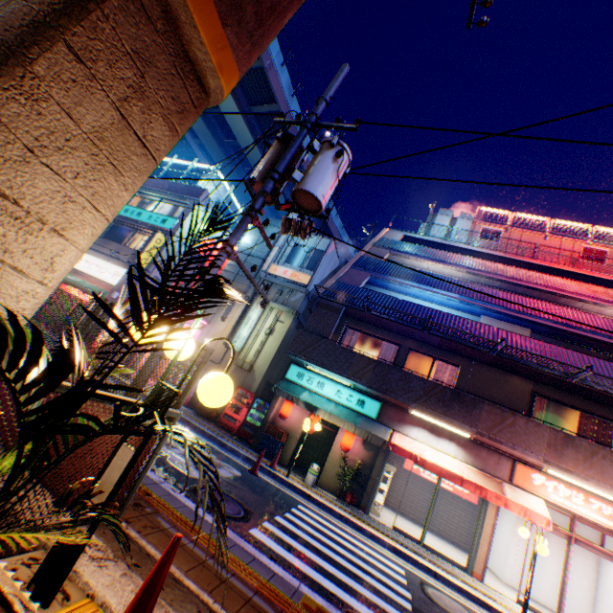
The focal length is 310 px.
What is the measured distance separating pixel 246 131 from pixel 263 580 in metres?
33.0

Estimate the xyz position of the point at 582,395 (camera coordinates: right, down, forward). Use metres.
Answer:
(10.33, 3.31, 11.45)

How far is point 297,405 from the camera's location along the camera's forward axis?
1427 centimetres

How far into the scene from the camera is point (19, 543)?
2568 mm

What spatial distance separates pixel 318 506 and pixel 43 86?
11.6 metres

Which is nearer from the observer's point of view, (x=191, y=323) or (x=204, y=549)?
(x=204, y=549)

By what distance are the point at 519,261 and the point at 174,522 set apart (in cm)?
2256

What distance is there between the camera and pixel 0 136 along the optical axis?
2.12 m

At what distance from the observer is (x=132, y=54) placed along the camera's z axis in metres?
2.68

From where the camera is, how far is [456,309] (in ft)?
52.3

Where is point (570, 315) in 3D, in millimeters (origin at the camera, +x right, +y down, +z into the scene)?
(12262, 423, 14242)

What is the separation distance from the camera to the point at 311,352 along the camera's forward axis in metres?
13.4

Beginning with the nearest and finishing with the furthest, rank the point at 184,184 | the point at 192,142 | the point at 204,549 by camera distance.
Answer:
1. the point at 204,549
2. the point at 184,184
3. the point at 192,142

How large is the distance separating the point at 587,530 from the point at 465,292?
10.6 m

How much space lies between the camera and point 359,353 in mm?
12867

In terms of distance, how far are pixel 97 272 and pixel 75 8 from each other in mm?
22021

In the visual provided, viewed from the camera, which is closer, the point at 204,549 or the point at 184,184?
the point at 204,549

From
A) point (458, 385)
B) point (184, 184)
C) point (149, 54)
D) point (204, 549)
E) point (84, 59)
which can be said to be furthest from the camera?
point (184, 184)

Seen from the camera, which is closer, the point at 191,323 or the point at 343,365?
the point at 343,365

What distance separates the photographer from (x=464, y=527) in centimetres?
1528

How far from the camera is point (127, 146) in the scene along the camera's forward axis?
2.88 m

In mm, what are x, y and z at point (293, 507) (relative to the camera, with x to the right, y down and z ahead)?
(-365, 5667, 8656)

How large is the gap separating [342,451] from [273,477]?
11.0ft
